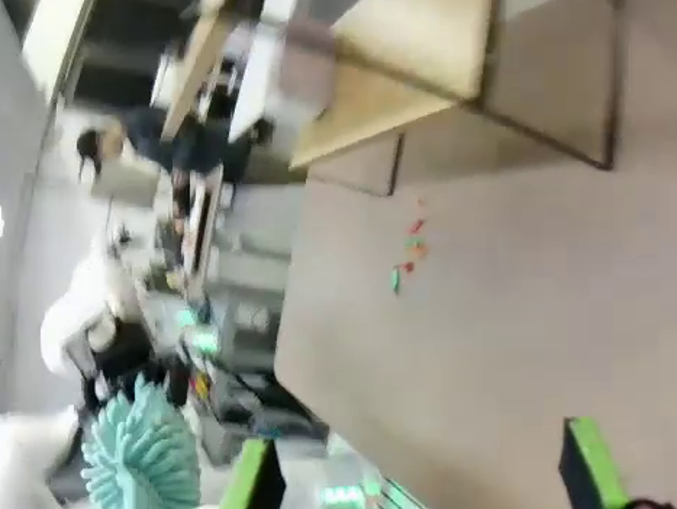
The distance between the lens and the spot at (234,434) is 7.5 feet.
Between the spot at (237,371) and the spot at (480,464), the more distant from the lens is the spot at (237,371).
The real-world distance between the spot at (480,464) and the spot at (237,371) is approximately 6.6 feet.
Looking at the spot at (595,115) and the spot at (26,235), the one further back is the spot at (26,235).
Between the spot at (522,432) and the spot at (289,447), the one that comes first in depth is the spot at (522,432).
